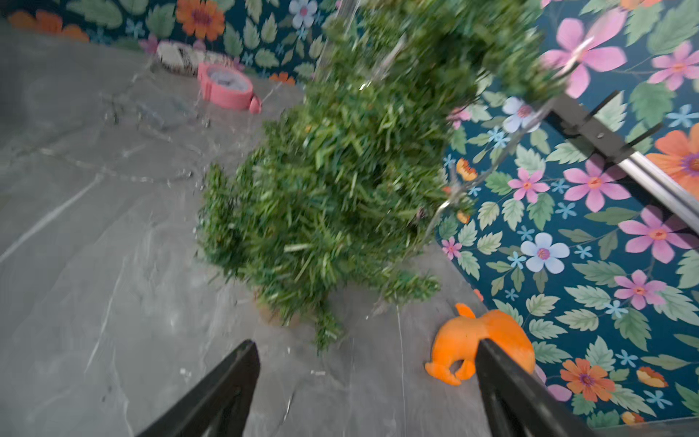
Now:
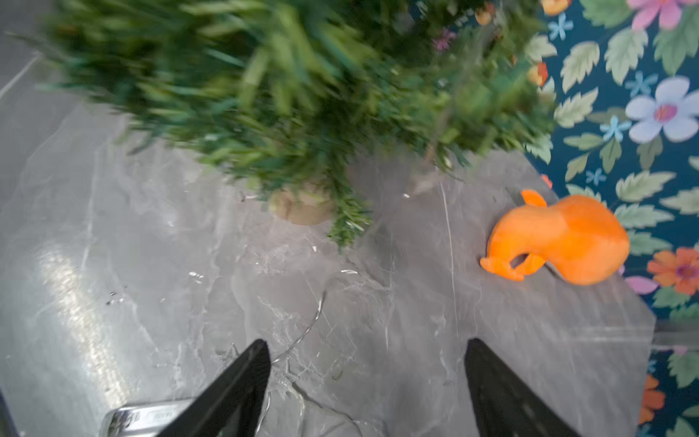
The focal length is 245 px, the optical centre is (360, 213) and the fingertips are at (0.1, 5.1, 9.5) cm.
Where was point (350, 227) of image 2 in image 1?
[327, 336]
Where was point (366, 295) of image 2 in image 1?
[329, 397]
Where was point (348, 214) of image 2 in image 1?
[327, 326]
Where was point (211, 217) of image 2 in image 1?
[207, 318]
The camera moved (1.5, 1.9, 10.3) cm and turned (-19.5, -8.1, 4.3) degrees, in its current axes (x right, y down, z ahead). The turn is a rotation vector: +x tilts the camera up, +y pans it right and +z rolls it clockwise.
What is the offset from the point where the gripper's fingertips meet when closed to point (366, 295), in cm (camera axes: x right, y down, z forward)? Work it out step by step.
Match in image 1: (329, 397)
Lens distortion: small
With the camera's turn undone = (329, 397) rotated by (19.5, 8.1, -4.3) degrees = (375, 290)
Disparity in x = 375 - 366 = 9 px, too small to triangulate
Depth by eye: about 28.0 cm
Right of the camera: about 0.7 cm
Down from the camera: about 8.8 cm
Offset = (right, down, depth) - fingertips = (0.7, 8.8, 28.0) - (0.1, 5.1, 9.5) = (0.6, 3.7, 18.5) cm
Between the fingers? no
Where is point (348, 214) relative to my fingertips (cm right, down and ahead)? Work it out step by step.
Match in image 1: (327, 326)
Lens distortion: small, but non-square pixels can throw off triangulation
Depth by eye: about 16.6 cm
Right of the camera = (x - centre x) * depth / focal length = (348 - 360) * 16.6 / 245 = -0.8 cm
Down from the camera = (y - centre y) * depth / focal length = (214 - 213) * 16.6 / 245 = 0.1 cm
Offset = (right, down, depth) - fingertips = (-0.8, 0.1, 16.6) - (0.1, 5.1, 9.5) = (-0.9, -5.0, 7.1) cm
Between the fingers? no
